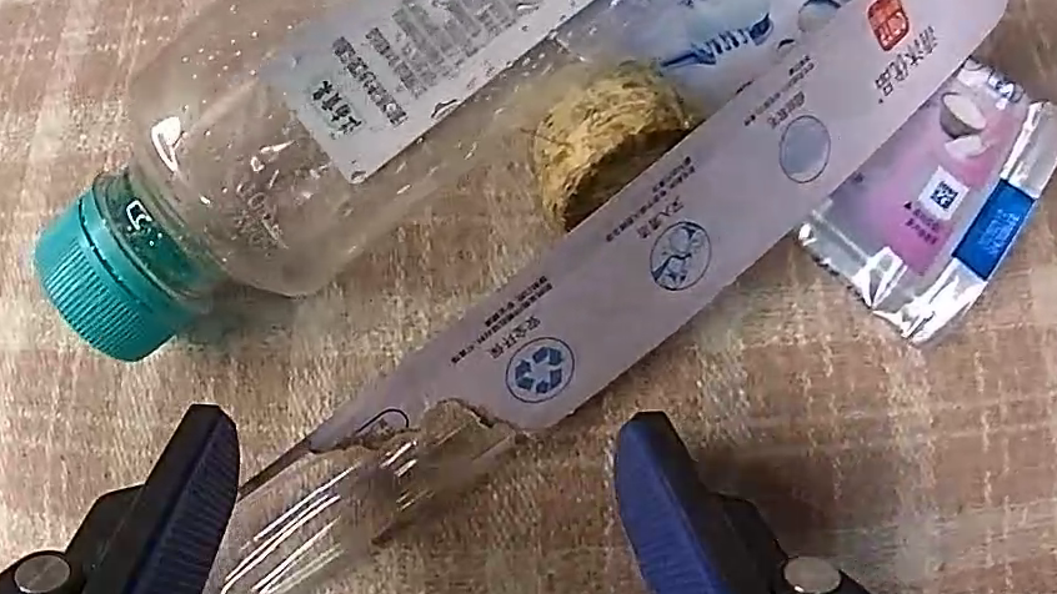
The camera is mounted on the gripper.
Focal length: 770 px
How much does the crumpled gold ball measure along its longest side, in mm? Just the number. 28
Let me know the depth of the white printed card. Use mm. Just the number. 123
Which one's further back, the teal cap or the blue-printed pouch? blue-printed pouch
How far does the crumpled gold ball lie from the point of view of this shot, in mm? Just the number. 121
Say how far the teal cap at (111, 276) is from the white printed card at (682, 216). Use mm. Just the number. 96
